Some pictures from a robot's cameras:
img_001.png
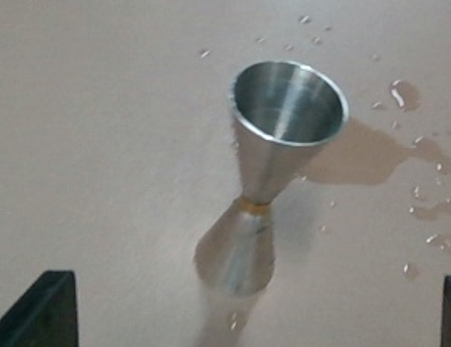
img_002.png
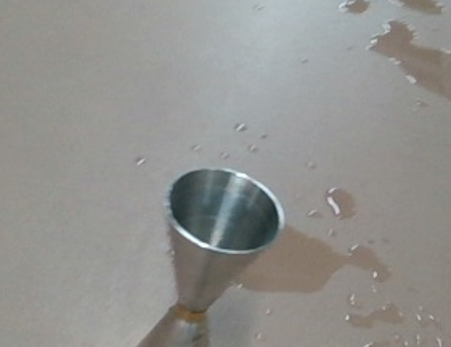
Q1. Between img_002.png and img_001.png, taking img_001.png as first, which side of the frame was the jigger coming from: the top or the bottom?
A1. The top.

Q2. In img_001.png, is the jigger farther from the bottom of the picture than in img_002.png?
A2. Yes.

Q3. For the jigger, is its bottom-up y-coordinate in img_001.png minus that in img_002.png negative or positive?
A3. Positive.

